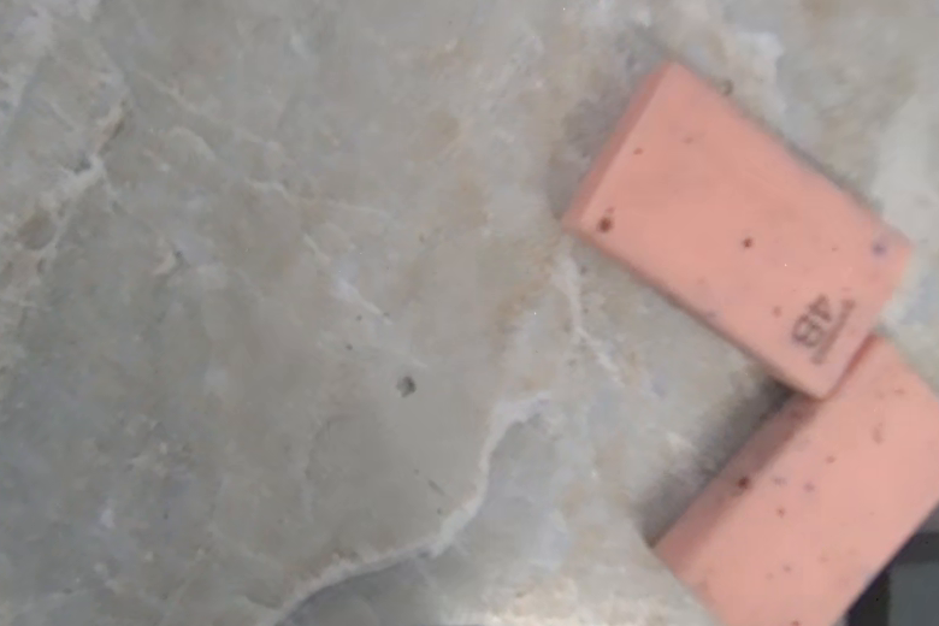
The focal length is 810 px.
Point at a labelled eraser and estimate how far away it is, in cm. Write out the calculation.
Position in the image: (697, 199)
Edges: (611, 136), (875, 324)
Span in pixels = √((875 - 611)² + (324 - 136)²) = 324 px
True span ≈ 4.6 cm
Depth = focal length · true span / span in pixels = 810 · 4.6 / 324 = 11.5 cm
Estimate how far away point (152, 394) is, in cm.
11.0
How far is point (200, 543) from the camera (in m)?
0.114
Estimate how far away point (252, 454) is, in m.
0.113
